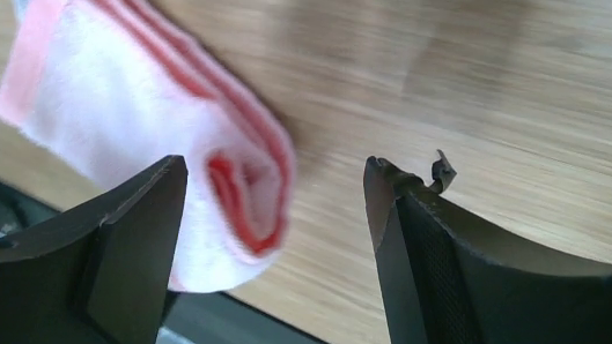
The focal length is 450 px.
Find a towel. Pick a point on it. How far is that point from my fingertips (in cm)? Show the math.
Where the fingertips would meet: at (273, 165), depth ≈ 14.9 cm
Towel: at (109, 87), depth ≈ 21.9 cm
Ahead = object depth − fingertip depth = 21.9 − 14.9 = 7.0 cm
Right of the fingertips ≈ -8.1 cm
Down from the fingertips ≈ -2.9 cm
Total distance = √(ahead² + right² + down²) = √(7.0² + (-8.1)² + (-2.9)²) = 11.1 cm
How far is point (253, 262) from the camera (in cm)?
19.4
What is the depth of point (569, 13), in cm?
12.8
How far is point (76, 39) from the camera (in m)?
0.206
